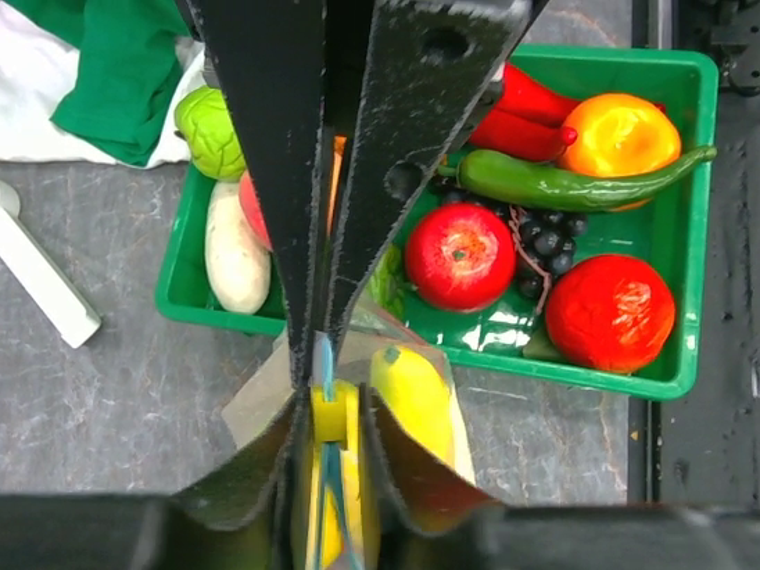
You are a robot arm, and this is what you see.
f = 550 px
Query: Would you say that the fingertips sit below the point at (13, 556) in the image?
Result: no
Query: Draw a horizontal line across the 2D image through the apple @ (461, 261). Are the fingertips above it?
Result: no
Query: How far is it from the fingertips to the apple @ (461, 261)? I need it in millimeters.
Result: 238
